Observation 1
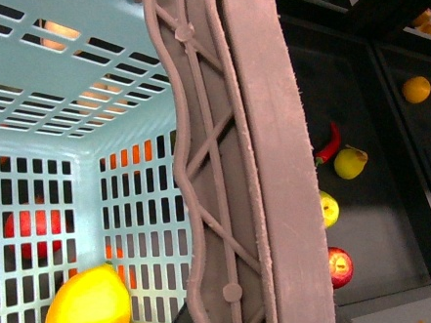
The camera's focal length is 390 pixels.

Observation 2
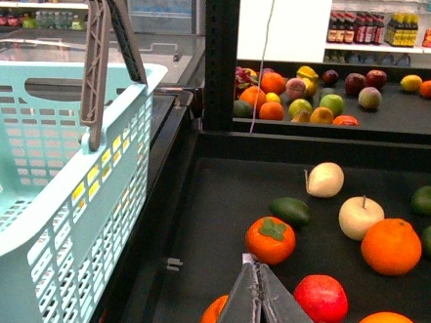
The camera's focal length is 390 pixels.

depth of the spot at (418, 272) Around 25.9 in.
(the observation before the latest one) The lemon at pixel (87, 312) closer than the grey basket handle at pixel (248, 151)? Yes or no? No
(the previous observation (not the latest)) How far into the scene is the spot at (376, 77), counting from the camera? Its depth is about 44.6 in.
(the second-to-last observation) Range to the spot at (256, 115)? Maybe 2.8 in.
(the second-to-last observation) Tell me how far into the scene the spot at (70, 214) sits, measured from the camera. The spot at (70, 214) sits about 13.6 in away.
